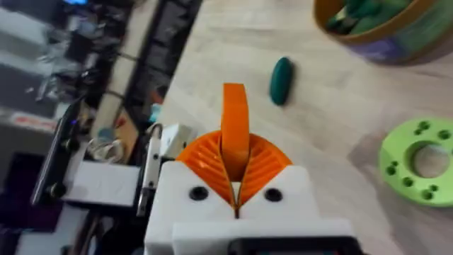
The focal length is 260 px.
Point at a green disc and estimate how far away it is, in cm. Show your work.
Pixel: (427, 131)
Edge pixels: (416, 119), (416, 202)
Size in pixels = 202 − 119 = 83 px
True size ≈ 8.5 cm
Distance = focal length × true size / size in pixels = 260 × 8.5 / 83 = 26.6 cm
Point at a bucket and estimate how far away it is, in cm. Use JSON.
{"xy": [398, 41], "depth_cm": 27.1}
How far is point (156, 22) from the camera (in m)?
2.105
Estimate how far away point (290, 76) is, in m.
0.463
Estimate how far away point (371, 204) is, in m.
0.302
